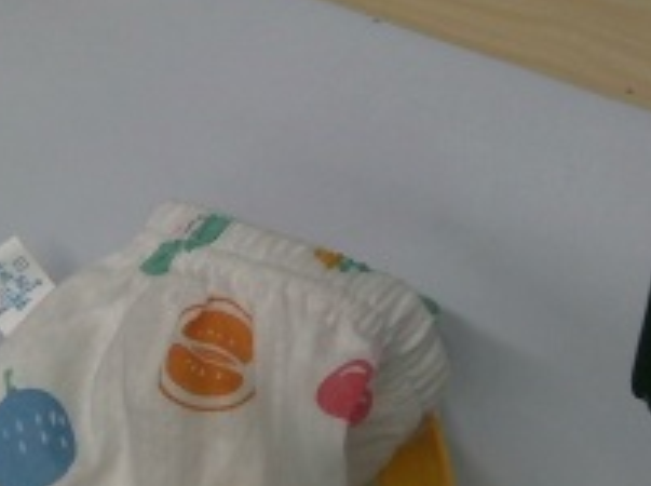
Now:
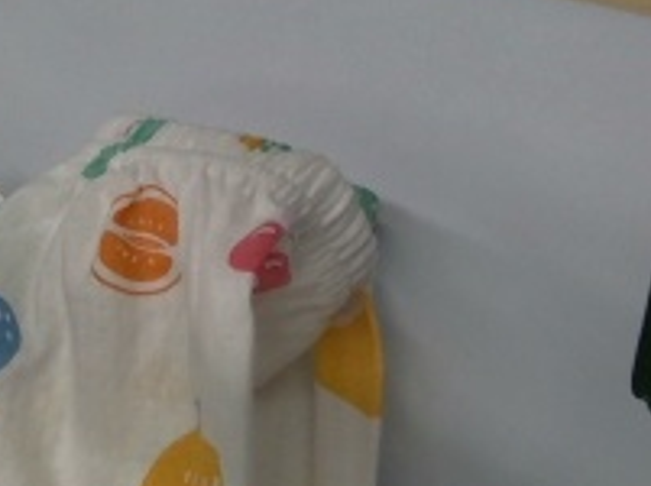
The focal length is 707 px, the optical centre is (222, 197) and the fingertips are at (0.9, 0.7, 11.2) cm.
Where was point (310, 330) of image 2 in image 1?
[382, 457]
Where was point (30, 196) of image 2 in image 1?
[83, 285]
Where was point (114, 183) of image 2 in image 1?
[180, 286]
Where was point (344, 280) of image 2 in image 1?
[418, 408]
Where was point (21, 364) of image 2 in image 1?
[76, 475]
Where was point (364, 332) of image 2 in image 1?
[432, 458]
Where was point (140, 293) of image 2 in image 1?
[207, 409]
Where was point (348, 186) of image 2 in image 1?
[424, 311]
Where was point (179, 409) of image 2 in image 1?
out of view
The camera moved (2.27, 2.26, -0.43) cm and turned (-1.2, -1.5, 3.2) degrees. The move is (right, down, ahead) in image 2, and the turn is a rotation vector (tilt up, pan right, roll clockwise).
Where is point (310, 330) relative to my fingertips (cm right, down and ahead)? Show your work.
Same point in image 1: (382, 457)
Lens distortion: small
With the camera's turn undone = (382, 457) rotated by (1.2, 1.5, -3.2) degrees = (414, 432)
Disparity in x = 414 − 310 = 104 px
Pixels from centre = 414 − 222 = 192 px
Depth = (focal length × move right − pixels from centre × move ahead) ÷ disparity = (707 × 2.27 − 192 × (-0.43)) ÷ 104 = (1604.89 − (-82.56)) ÷ 104 = 1687.45 ÷ 104 = 16.2 cm
Right of the camera = (x − centre x) × depth ÷ focal length = (310 − 222) × 16.2 ÷ 707 = 2.0 cm
Down from the camera = (y − centre y) × depth ÷ focal length = (330 − 197) × 16.2 ÷ 707 = 3.0 cm
From the fingertips = (right, down, depth) − fingertips = (2.0, 3.0, 16.2) − (0.9, 0.7, 11.2) = (1.1, 2.3, 5.0) cm
Would closing now pinch that exact spot? no
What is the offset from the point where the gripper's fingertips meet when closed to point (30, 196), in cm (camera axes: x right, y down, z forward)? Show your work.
Same point in image 1: (83, 285)
Lens distortion: small
With the camera's turn undone = (83, 285) rotated by (1.2, 1.5, -3.2) degrees = (107, 277)
Disparity in y = 277 − 196 = 81 px
Pixels from centre = 277 − 197 = 80 px
Depth = (focal length × move down − pixels from centre × move ahead) ÷ disparity = (707 × 2.26 − 80 × (-0.43)) ÷ 81 = (1597.82 − (-34.4)) ÷ 81 = 1632.22 ÷ 81 = 20.2 cm
Right of the camera = (x − centre x) × depth ÷ focal length = (30 − 222) × 20.2 ÷ 707 = -5.5 cm
Down from the camera = (y − centre y) × depth ÷ focal length = (196 − 197) × 20.2 ÷ 707 = 0.0 cm
From the fingertips = (right, down, depth) − fingertips = (-5.5, 0.0, 20.2) − (0.9, 0.7, 11.2) = (-6.4, -0.7, 9.0) cm
Would closing now pinch that exact spot? no
